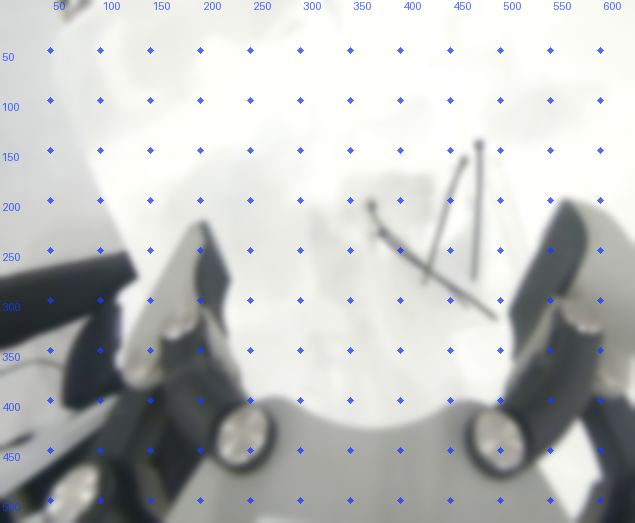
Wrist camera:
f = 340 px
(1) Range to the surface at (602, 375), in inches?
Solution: The surface at (602, 375) sits about 2.7 in away.
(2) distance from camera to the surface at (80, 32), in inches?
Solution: Depth: 11.9 in.
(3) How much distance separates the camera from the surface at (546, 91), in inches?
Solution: It's roughly 7.3 in from the lens.
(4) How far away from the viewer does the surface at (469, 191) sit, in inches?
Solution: 8.4 in from the camera.
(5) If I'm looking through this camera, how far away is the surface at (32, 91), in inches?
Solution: Looks like 49.1 in.
